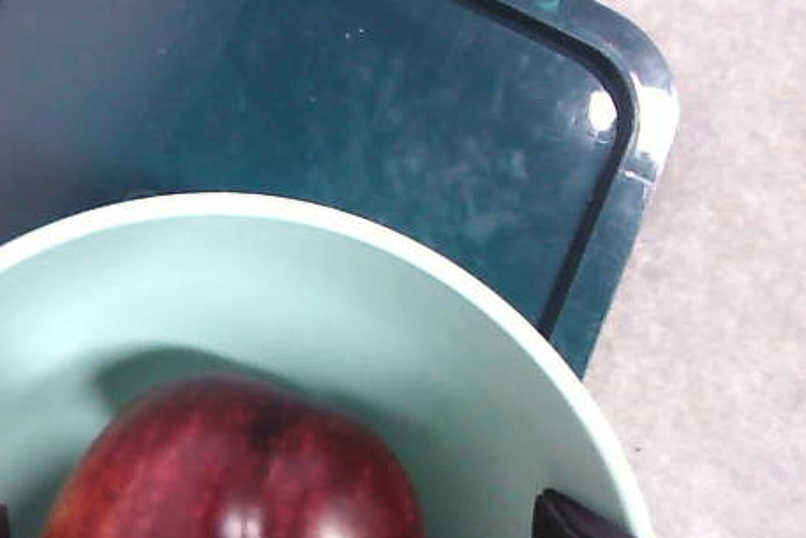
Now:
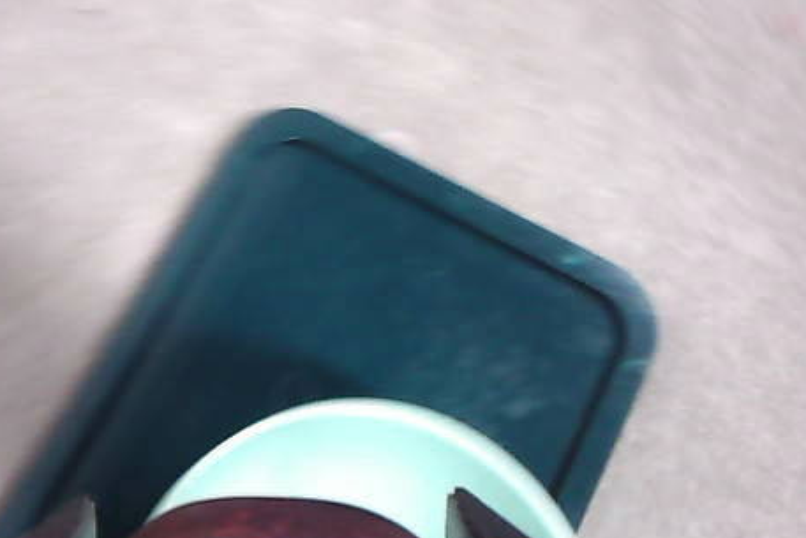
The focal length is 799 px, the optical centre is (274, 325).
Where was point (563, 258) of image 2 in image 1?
[537, 1]
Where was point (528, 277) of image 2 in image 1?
[488, 35]
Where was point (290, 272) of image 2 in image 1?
[128, 36]
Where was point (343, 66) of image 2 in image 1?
out of view
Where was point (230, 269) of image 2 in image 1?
[31, 32]
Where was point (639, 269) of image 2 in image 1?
[641, 23]
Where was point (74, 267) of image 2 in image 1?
out of view
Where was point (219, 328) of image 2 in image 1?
[17, 124]
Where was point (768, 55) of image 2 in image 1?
out of view
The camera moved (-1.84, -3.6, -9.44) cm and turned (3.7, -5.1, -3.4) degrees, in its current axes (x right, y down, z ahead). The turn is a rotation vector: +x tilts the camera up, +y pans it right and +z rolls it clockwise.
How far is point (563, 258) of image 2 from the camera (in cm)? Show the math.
In image 1: (537, 1)
Lens distortion: small
With the camera's turn undone = (537, 1) rotated by (-3.7, 5.1, 3.4) degrees = (629, 68)
Shift in y = 68 - 258 = -190 px
Pixels from centre = 68 - 325 = -257 px
Depth = (focal length × move down - pixels from centre × move ahead) / shift = (799 × (-3.6) - (-257) × (-9.44)) / (-190) = (-2876.4 - 2426.08) / (-190) = -5302.48 / (-190) = 27.9 cm
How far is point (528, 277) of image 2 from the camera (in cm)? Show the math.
In image 1: (488, 35)
Lens distortion: small
With the camera's turn undone = (488, 35) rotated by (-3.7, 5.1, 3.4) degrees = (577, 100)
Shift in y = 100 - 277 = -177 px
Pixels from centre = 100 - 325 = -225 px
Depth = (focal length × move down - pixels from centre × move ahead) / shift = (799 × (-3.6) - (-225) × (-9.44)) / (-177) = (-2876.4 - 2124) / (-177) = -5000.4 / (-177) = 28.3 cm
